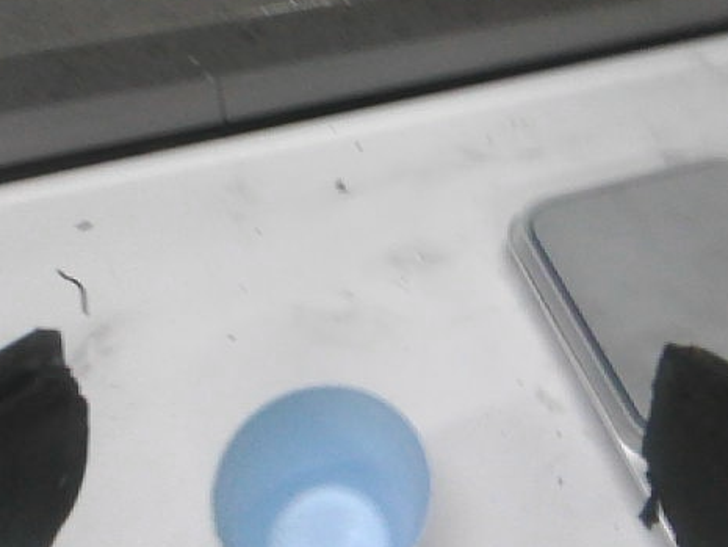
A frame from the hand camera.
Q1. Which lies at the greater depth: the point at 104,386 or the point at 240,159?
A1. point at 240,159

Q2. how far the point at 520,41 from the point at 215,347
[cm]
A2. 27.3

Q3. How much more depth does the point at 489,119 have than the point at 215,347? [cm]
A3. 9.4

Q4. Of the two, the point at 520,41 and the point at 517,467, which is closest to the camera?
A4. point at 517,467

Q5. What's the camera's distance to the point at 274,113? [cm]
A5. 47.7

Q6. What is the distance between the point at 489,119 and the point at 274,113, measured point to point? [cm]
A6. 13.7

